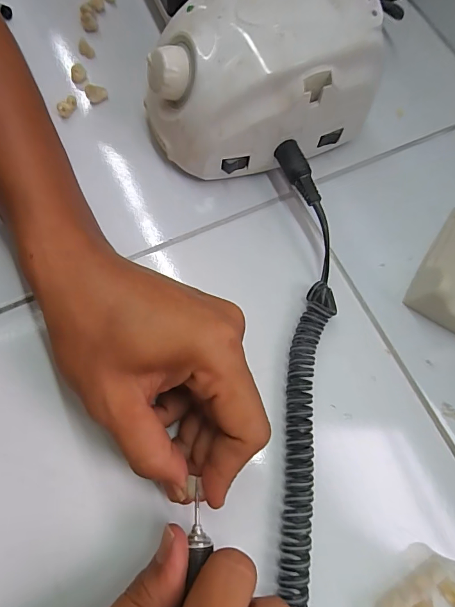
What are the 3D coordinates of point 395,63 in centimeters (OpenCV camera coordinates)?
(13.6, -19.7, 32.7)

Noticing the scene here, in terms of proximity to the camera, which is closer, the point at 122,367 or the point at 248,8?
the point at 122,367

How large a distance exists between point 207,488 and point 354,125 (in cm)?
25.4

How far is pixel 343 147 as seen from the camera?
29.4cm

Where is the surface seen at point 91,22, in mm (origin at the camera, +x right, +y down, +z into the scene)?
(-114, -232, 304)

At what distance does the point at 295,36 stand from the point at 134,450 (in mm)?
240

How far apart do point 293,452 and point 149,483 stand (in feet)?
0.274

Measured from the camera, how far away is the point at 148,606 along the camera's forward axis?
0.513 ft

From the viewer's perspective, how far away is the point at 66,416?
0.212 meters

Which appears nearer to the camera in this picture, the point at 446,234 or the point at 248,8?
the point at 248,8

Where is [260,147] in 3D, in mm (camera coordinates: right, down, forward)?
(20, -102, 252)

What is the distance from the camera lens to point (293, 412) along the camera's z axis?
0.721 feet

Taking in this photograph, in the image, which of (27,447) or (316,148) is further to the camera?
(316,148)

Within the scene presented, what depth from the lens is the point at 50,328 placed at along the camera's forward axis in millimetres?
167

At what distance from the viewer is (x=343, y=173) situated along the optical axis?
0.293 meters

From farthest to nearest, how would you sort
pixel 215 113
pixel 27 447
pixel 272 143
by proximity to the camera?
pixel 272 143
pixel 215 113
pixel 27 447

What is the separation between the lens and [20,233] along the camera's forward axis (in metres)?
0.181

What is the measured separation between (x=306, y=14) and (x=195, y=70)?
0.069 meters

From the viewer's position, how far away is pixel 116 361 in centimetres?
16.3

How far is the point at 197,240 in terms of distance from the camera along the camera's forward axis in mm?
263

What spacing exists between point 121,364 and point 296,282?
0.140 m

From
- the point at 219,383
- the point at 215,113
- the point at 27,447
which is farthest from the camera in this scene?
the point at 215,113
